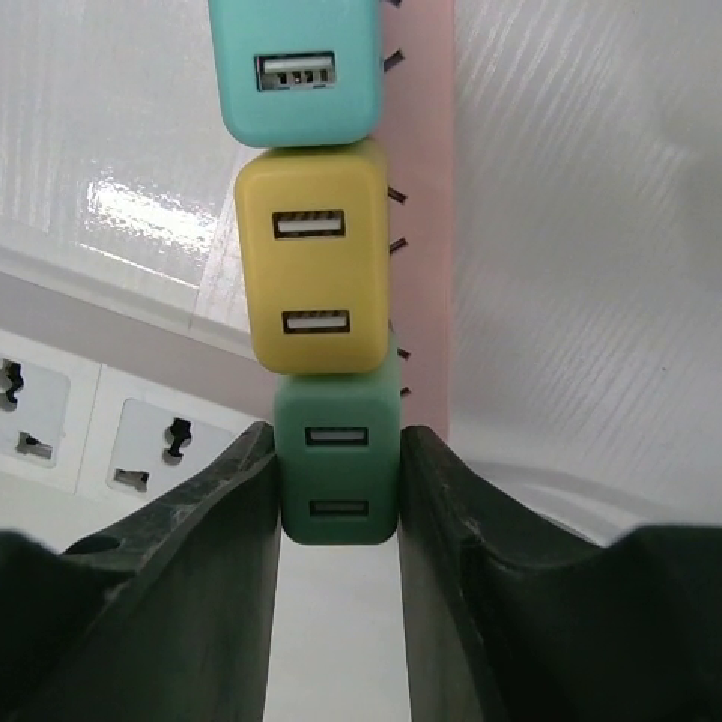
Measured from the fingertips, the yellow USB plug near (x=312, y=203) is 6.8 cm away.
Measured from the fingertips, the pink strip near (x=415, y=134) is 7.3 cm away.
